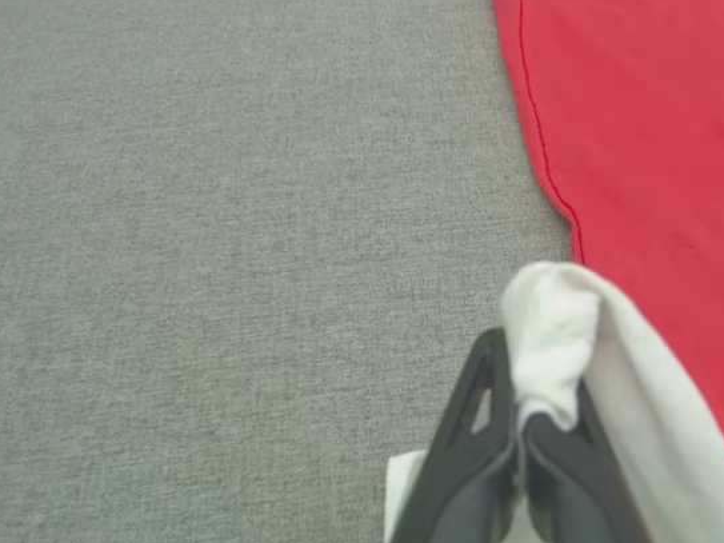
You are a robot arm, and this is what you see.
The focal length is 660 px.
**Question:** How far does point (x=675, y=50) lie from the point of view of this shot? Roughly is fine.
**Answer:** The camera sees point (x=675, y=50) at a depth of 10 inches.

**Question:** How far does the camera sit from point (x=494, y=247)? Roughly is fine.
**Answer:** Point (x=494, y=247) lies at roughly 8 inches from the camera.

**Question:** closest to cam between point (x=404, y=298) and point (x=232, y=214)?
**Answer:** Out of point (x=404, y=298) and point (x=232, y=214), closest to the camera is point (x=404, y=298).

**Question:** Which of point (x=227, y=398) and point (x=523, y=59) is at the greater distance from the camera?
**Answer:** Of point (x=227, y=398) and point (x=523, y=59), the one farther from the camera is point (x=523, y=59).

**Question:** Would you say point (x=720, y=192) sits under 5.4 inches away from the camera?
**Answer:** no

